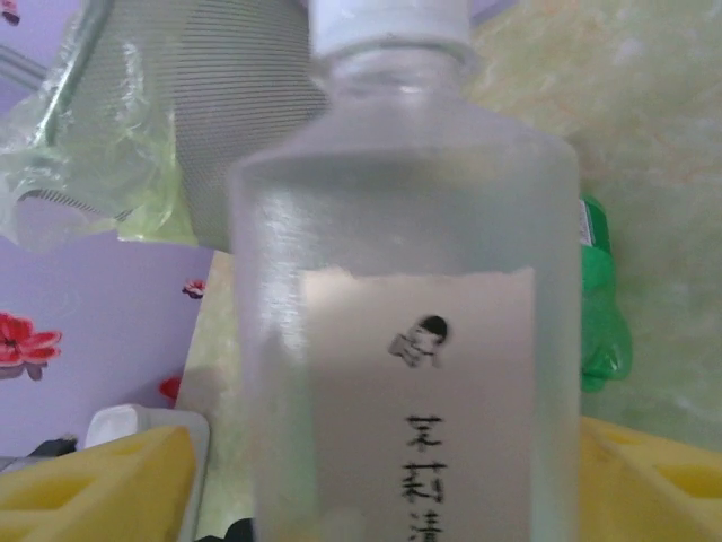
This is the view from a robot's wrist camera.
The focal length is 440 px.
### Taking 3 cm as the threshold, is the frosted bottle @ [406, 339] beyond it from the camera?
Yes

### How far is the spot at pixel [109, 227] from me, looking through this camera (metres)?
Around 0.308 m.

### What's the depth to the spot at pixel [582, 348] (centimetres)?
21.7 cm.

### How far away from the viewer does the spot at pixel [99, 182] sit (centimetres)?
About 26.8 cm.

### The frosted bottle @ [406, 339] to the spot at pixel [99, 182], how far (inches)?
About 10.8 in apart.

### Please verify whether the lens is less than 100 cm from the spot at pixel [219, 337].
Yes

